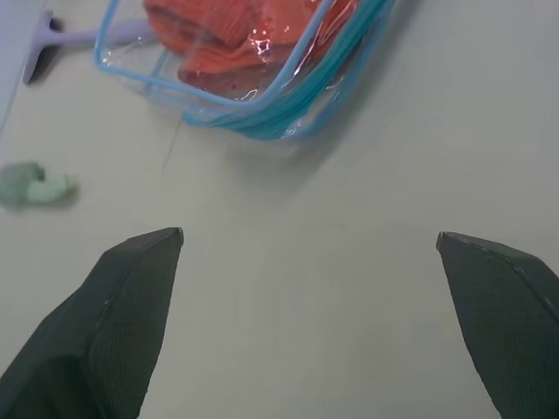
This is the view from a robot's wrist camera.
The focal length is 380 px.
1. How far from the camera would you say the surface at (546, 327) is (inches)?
Its depth is about 2.4 in.
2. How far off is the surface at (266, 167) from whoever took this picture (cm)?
22.8 cm.
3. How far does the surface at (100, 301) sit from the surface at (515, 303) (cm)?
Just about 7.3 cm.
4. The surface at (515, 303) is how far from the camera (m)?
0.069 m, roughly.
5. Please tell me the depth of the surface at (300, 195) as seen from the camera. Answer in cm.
20.8 cm from the camera.
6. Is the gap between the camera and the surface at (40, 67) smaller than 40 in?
Yes.
